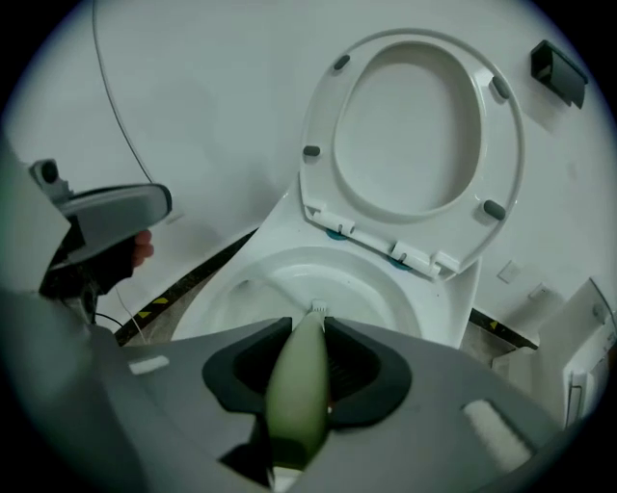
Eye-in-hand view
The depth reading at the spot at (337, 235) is 0.29 m.
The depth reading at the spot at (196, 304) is 0.19 m.
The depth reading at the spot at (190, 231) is 0.55 m.
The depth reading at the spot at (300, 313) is 0.29 m.
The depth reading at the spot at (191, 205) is 0.52 m.
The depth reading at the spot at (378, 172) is 0.22 m.
